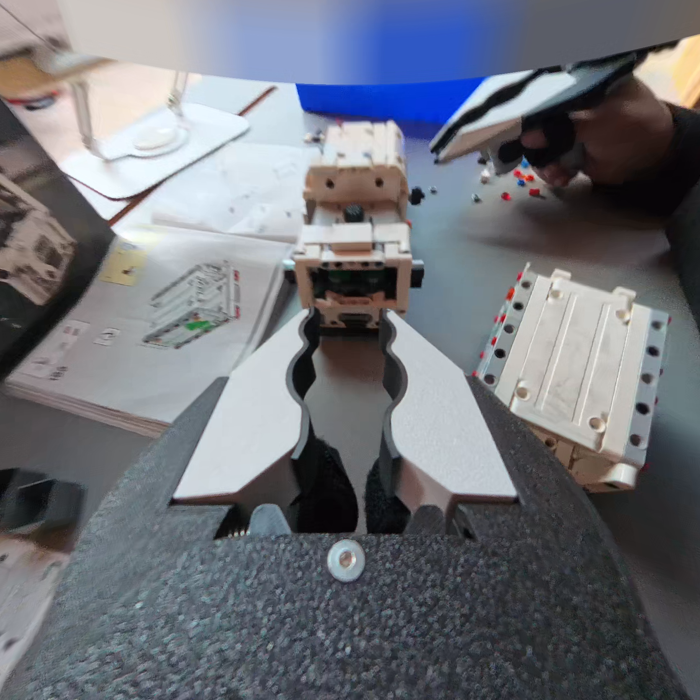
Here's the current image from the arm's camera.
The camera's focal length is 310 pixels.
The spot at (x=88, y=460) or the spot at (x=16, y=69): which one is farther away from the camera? Checking the spot at (x=88, y=460) against the spot at (x=16, y=69), the farther from the camera turns out to be the spot at (x=16, y=69).
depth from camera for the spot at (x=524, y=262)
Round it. Along the camera's viewing axis, the spot at (x=524, y=262) is 11 inches out.
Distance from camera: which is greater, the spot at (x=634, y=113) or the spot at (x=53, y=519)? Comparing how far the spot at (x=634, y=113) and the spot at (x=53, y=519) are from the camera, the farther is the spot at (x=634, y=113).
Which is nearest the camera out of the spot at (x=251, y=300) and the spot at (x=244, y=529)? In this photo, of the spot at (x=251, y=300) and the spot at (x=244, y=529), the one closer to the camera is the spot at (x=244, y=529).
